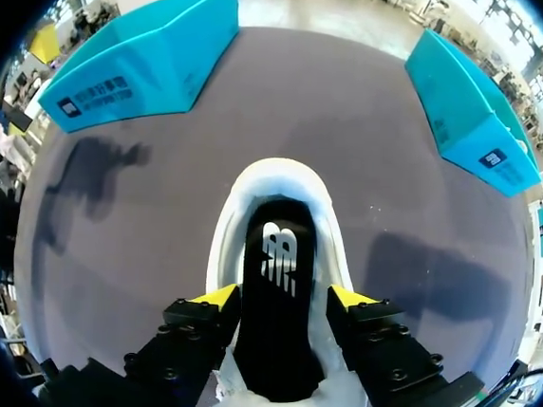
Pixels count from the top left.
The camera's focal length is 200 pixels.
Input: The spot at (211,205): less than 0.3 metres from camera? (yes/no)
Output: yes
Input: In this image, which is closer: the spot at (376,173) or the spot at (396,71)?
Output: the spot at (376,173)
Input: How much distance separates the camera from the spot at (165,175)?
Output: approx. 0.219 metres
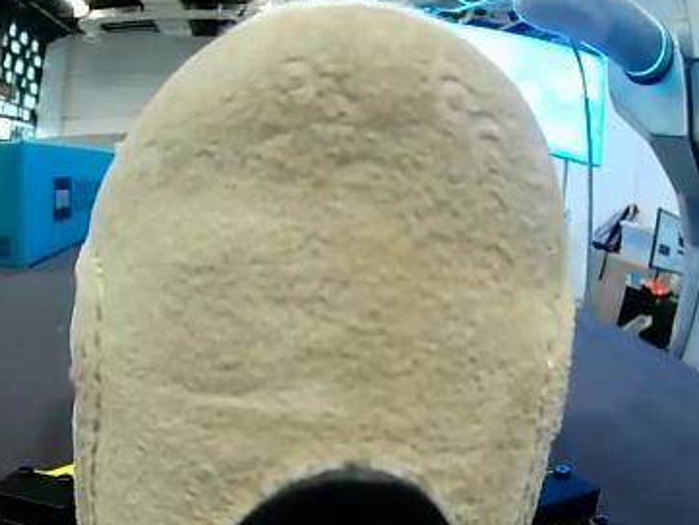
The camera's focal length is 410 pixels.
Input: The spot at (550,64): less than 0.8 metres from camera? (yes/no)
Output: no
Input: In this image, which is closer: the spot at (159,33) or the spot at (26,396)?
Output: the spot at (26,396)
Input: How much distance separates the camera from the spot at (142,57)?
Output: approx. 5.447 metres
